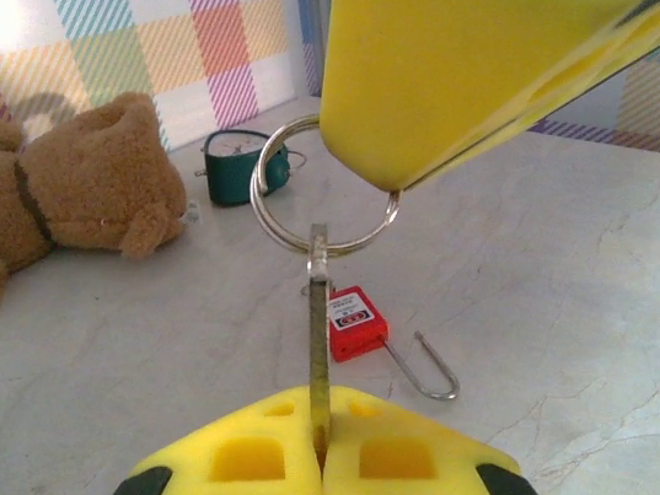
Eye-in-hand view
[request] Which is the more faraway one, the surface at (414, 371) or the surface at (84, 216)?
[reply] The surface at (84, 216).
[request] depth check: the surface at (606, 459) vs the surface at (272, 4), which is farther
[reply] The surface at (272, 4).
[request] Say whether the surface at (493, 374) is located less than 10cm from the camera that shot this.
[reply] No.
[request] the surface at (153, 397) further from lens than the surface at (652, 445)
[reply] Yes.
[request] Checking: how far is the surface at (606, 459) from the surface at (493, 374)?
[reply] Roughly 7cm.
